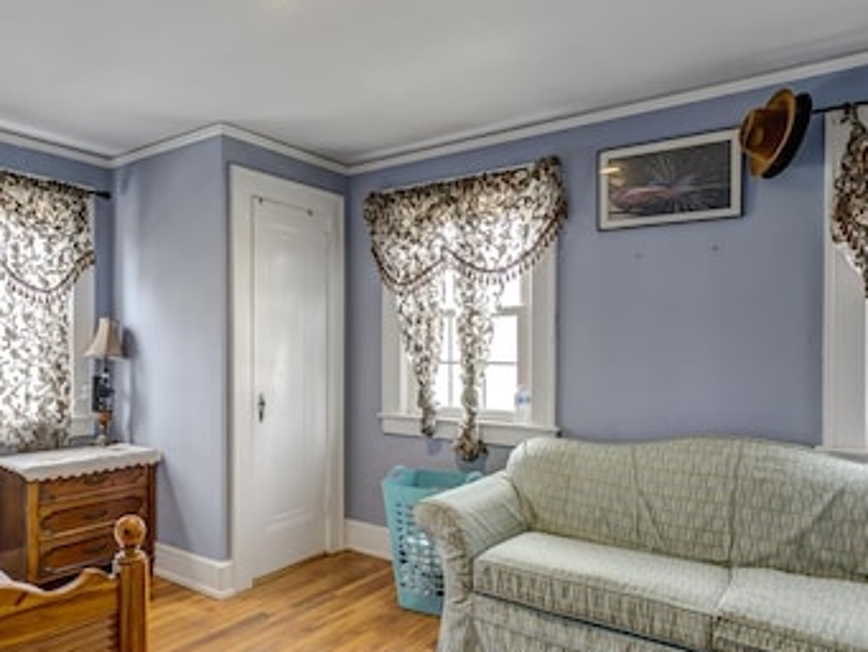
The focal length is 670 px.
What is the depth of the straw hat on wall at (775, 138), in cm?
263.7
